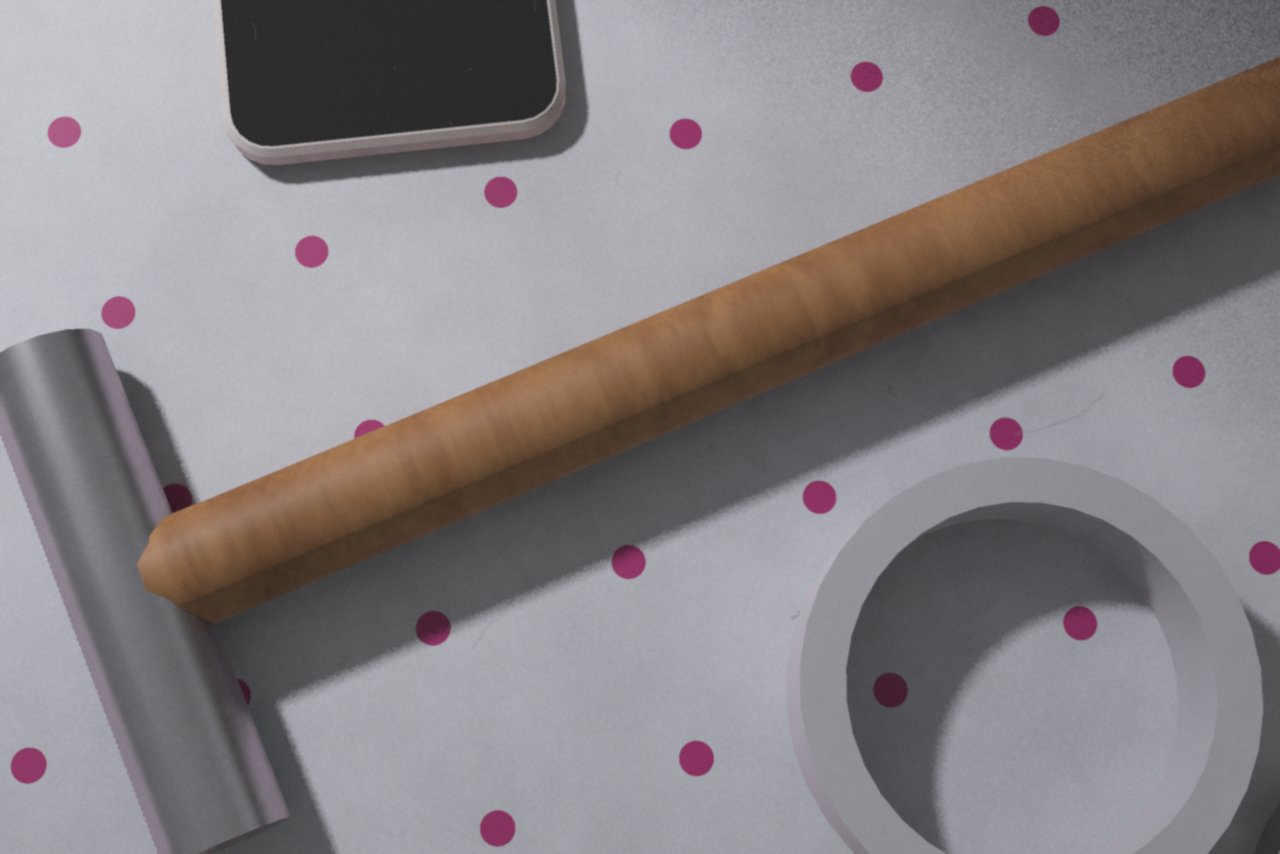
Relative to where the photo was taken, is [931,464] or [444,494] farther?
[931,464]

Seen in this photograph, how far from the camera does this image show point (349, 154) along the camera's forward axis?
402 mm

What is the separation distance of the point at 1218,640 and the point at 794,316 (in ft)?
0.359

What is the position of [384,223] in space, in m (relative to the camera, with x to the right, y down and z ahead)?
(-0.057, -0.046, 0.402)

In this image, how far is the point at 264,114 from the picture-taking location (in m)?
0.398

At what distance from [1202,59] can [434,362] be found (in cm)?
19.2

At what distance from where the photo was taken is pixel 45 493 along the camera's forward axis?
363mm

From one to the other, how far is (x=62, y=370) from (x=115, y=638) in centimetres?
5.7

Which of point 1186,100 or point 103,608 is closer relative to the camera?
point 103,608

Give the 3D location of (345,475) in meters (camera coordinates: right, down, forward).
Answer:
(-0.060, 0.010, 0.365)

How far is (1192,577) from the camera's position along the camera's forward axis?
36.8cm

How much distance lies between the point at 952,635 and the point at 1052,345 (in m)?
0.070

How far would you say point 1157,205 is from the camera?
1.272 ft

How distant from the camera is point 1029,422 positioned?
39.8 cm

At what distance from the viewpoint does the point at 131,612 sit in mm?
357

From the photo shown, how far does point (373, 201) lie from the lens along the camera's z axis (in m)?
0.403

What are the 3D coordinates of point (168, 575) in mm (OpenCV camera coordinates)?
(-95, 30, 359)

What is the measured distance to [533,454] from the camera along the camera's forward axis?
36.9 centimetres

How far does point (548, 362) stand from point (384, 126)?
69 mm

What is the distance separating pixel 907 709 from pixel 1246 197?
0.467ft

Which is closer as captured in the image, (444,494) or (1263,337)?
(444,494)
